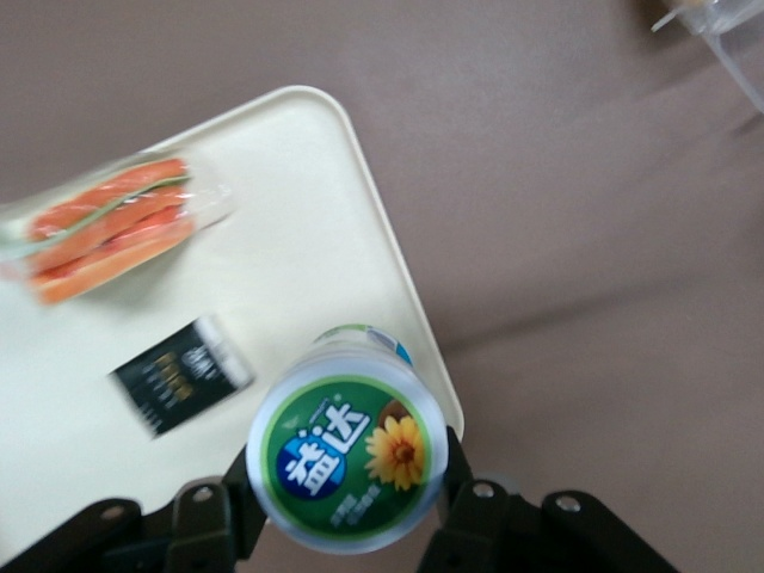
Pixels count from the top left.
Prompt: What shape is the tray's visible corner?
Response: Rounded

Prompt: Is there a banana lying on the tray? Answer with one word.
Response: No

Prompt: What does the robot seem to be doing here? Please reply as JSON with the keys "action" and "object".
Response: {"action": "holding or moving", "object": "round container with a green lid label"}

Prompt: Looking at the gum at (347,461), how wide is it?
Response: 0.053 m wide.

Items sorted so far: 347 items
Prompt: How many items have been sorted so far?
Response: So far, 347 items have been sorted.

